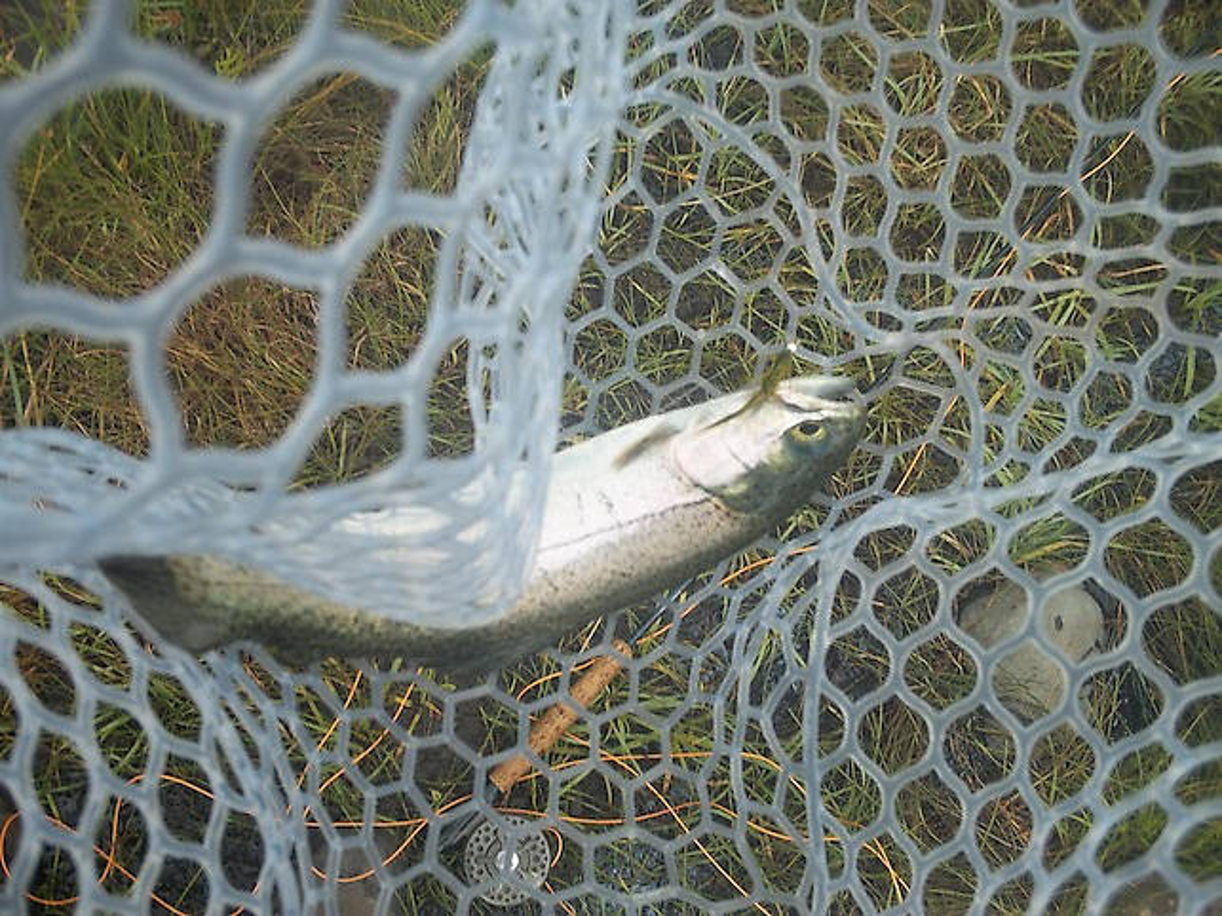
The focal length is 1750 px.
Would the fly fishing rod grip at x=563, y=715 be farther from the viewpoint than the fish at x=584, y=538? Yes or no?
yes
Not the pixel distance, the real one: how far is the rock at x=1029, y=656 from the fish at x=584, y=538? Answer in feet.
1.7
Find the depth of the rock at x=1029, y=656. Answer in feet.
4.8
